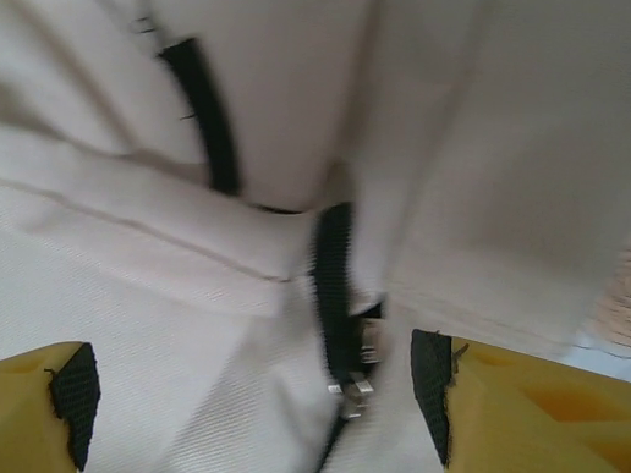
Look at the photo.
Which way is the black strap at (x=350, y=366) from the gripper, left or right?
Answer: It's right for the black strap at (x=350, y=366).
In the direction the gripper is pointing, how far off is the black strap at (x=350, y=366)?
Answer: Something like 3 centimetres.
